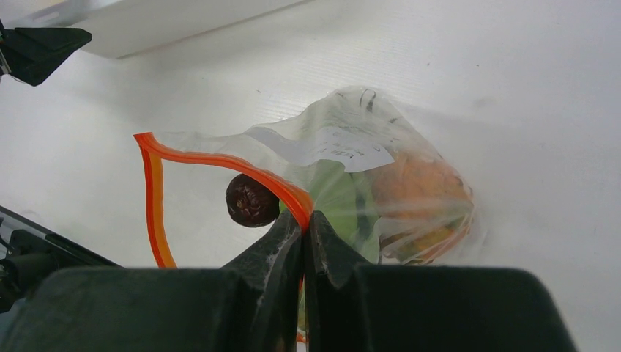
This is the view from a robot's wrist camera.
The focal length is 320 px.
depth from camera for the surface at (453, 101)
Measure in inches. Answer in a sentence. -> The surface at (453, 101) lies at roughly 13.5 inches from the camera.
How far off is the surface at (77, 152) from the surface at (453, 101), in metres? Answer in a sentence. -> The actual distance between the surface at (453, 101) and the surface at (77, 152) is close to 0.537 metres.
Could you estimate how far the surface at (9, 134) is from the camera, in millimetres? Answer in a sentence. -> From where the picture was taken, the surface at (9, 134) is about 525 millimetres away.
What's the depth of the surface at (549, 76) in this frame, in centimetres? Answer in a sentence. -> Looking through the camera, the surface at (549, 76) is about 32.0 centimetres away.
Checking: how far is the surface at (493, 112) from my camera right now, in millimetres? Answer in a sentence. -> Looking through the camera, the surface at (493, 112) is about 331 millimetres away.
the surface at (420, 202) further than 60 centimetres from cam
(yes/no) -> No.
